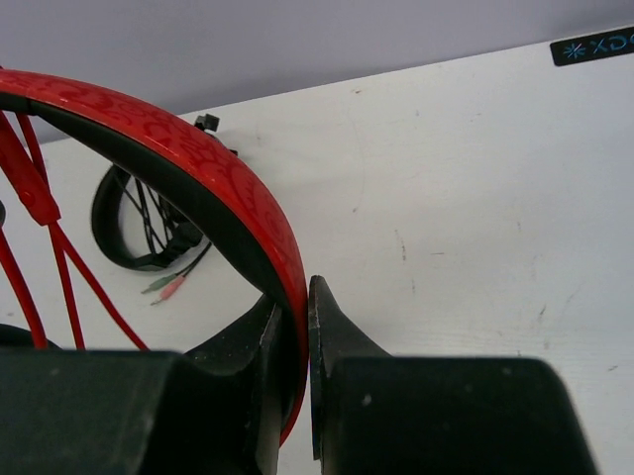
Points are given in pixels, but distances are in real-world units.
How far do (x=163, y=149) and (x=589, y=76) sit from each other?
17.60 inches

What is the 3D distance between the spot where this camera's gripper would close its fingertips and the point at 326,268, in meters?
0.24

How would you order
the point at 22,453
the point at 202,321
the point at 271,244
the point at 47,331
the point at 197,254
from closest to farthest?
the point at 22,453 → the point at 271,244 → the point at 202,321 → the point at 197,254 → the point at 47,331

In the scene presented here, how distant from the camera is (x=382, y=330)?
35.4cm

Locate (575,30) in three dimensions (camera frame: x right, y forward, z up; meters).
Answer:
(0.269, 0.401, 0.223)

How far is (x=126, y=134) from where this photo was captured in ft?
0.29

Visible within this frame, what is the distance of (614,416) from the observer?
278 millimetres

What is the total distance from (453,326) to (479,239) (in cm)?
8.4

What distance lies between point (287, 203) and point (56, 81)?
0.35m

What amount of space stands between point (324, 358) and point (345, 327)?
24 mm

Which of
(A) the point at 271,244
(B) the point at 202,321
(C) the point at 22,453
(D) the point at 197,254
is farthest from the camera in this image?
(D) the point at 197,254

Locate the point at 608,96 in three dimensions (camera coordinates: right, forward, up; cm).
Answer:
(27.9, 36.7, 14.1)

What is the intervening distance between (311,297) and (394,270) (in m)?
0.25

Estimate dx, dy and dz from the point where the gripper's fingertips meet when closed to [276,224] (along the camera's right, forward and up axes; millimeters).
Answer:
(-5, -42, 22)

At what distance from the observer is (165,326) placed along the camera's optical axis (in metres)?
0.43

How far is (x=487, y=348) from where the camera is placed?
0.32m

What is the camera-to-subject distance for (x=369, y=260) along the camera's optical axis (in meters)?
0.38

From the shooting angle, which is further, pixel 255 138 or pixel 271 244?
pixel 255 138

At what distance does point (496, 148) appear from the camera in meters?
0.38

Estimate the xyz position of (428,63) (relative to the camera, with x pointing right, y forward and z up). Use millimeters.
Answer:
(130, 451, 210)

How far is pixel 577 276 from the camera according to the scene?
12.60 inches

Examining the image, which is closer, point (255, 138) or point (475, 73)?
point (475, 73)

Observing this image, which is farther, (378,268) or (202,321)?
(202,321)

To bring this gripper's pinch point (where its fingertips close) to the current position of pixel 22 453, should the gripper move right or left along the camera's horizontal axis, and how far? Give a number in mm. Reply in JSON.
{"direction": "left", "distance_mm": 16}

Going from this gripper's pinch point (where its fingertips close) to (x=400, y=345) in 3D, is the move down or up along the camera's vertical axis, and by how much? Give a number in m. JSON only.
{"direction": "down", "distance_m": 0.075}

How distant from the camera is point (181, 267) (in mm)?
447

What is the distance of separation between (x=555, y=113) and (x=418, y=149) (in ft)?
0.44
